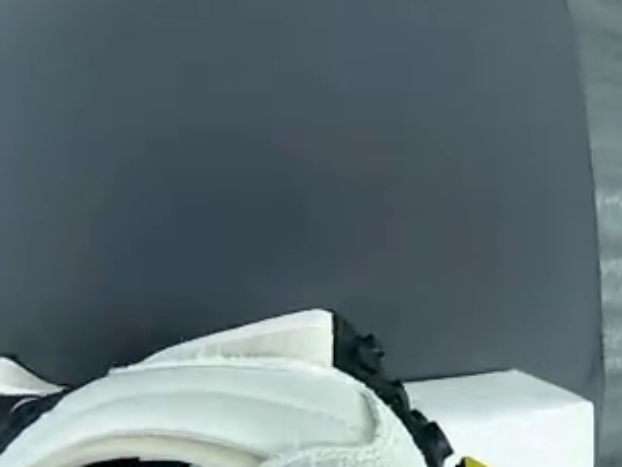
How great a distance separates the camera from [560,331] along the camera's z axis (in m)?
0.383

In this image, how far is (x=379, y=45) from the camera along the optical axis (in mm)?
432

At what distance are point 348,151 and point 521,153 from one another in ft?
0.598

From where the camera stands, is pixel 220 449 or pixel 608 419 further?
pixel 608 419

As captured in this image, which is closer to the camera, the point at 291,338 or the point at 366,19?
the point at 291,338

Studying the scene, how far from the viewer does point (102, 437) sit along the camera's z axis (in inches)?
3.06

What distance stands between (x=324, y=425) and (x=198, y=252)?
0.346 meters

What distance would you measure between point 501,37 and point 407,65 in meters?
0.124

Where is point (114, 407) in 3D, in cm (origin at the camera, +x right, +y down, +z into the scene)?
(-4.5, 3.5, 8.2)

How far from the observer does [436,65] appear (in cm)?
42.7

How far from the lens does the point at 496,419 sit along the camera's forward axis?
24.9cm

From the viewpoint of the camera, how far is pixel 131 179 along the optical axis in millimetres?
421

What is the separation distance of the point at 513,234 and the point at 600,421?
244mm

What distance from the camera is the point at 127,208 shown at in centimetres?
41.8

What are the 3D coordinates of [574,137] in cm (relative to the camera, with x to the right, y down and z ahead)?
(28.7, -12.1, 41.3)

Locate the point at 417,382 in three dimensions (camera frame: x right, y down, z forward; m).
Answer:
(0.097, 0.140, 0.376)

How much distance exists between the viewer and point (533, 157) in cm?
41.0

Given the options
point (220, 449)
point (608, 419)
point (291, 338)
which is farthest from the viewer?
point (608, 419)

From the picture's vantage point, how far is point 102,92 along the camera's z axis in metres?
0.438

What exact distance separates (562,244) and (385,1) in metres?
0.341

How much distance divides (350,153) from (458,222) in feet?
0.413

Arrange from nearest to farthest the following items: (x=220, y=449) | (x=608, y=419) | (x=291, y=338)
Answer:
(x=220, y=449)
(x=291, y=338)
(x=608, y=419)

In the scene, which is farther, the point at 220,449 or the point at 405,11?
the point at 405,11
